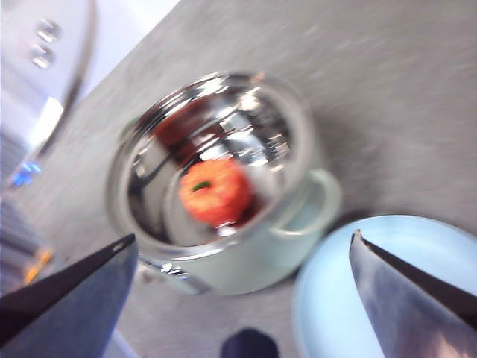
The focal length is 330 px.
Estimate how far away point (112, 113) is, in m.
0.708
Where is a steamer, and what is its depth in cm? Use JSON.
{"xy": [224, 269], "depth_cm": 31.3}
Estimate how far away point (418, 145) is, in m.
0.413
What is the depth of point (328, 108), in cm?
49.6
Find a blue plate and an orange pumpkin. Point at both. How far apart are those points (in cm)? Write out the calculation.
Blue plate: at (350, 299), depth ≈ 35.2 cm
Orange pumpkin: at (217, 190), depth ≈ 36.1 cm
Difference in the image plane ≈ 18.0 cm
Depth difference = 36.1 − 35.2 = 0.9 cm
Distance = √(difference in the image plane² + depth difference²) = √(18.0² + 0.9²) = 18.0 cm
